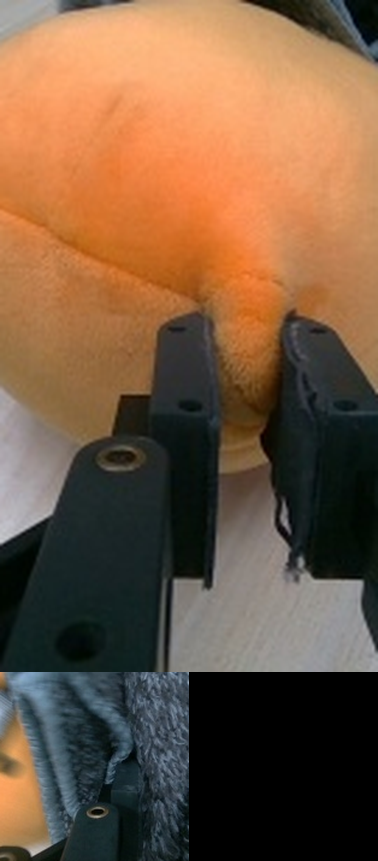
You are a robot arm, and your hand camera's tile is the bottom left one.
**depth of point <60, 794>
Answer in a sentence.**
The distance from the camera to point <60, 794> comes out to 100 mm.

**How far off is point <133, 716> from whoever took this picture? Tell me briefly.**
The camera sees point <133, 716> at a depth of 88 mm.

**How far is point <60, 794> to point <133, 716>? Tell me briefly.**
The straight-line distance between point <60, 794> and point <133, 716> is 39 mm.

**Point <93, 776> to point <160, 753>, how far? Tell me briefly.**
The 3D distance between point <93, 776> and point <160, 753> comes to 27 mm.

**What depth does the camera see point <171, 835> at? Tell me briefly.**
The distance from the camera to point <171, 835> is 80 mm.

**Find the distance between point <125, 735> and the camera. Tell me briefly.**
The range from the camera to point <125, 735> is 90 mm.

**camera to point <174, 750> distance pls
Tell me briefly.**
By my estimate, point <174, 750> is 81 mm from the camera.

